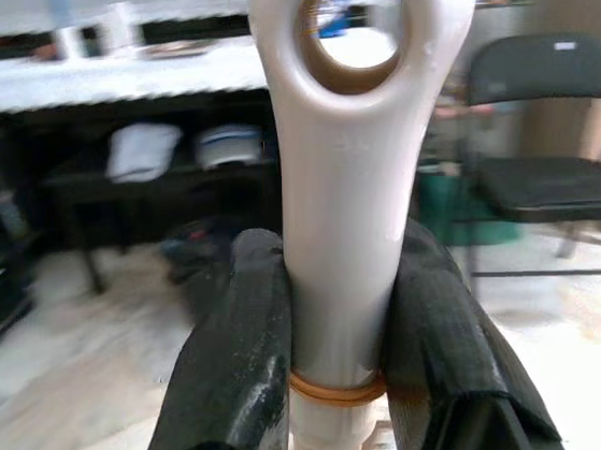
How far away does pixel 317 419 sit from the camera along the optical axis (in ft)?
0.30

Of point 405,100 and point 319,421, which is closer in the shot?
point 405,100

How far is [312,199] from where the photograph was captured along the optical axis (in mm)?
68

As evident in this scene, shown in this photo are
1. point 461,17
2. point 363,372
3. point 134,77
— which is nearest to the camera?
point 461,17

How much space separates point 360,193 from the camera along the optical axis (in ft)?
0.22

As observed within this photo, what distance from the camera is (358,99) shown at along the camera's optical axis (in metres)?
0.06

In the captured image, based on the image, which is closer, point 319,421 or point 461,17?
point 461,17

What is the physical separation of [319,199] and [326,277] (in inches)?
0.56

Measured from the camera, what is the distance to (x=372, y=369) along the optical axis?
0.288ft

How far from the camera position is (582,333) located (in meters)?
1.11

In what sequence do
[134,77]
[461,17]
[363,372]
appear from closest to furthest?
1. [461,17]
2. [363,372]
3. [134,77]

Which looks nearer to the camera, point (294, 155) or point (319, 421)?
point (294, 155)

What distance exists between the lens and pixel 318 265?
73mm

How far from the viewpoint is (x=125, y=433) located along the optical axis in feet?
3.17

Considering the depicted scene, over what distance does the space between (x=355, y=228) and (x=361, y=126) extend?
0.63 inches

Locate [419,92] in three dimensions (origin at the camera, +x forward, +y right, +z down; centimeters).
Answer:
(6.1, 1.7, -1.9)

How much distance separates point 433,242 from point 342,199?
29 mm

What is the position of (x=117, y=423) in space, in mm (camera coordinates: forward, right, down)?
(987, -414, 451)

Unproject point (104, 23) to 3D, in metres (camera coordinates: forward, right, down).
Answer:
(1.212, -0.543, -0.561)

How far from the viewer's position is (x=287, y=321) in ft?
0.21
